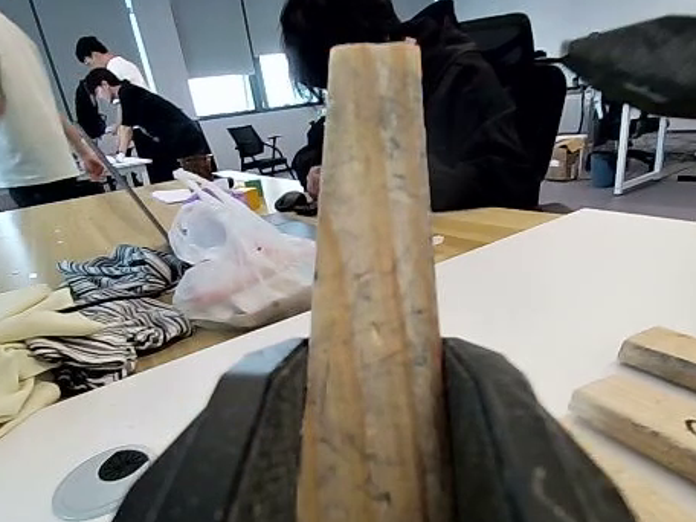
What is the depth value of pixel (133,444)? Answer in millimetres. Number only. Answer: 302
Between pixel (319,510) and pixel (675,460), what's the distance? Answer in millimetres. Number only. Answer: 231
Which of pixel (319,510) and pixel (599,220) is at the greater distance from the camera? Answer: pixel (599,220)
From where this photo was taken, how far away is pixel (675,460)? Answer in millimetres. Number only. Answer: 221
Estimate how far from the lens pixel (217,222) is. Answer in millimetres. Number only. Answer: 518
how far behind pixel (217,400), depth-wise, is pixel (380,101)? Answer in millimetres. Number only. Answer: 43
